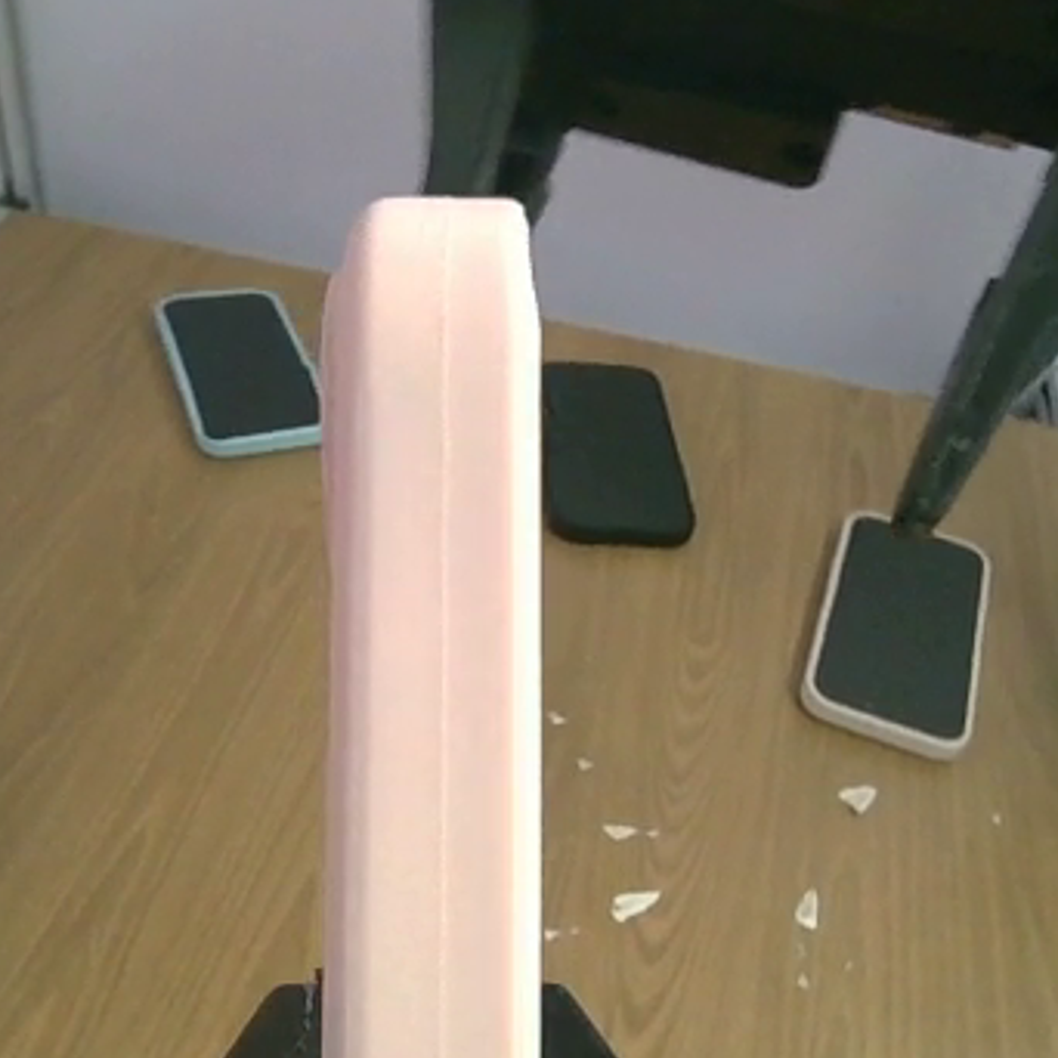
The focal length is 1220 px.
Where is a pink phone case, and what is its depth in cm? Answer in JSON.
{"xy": [431, 304], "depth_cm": 6.9}
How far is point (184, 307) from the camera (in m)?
0.735
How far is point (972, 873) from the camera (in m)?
0.498
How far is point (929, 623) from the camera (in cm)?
58.7
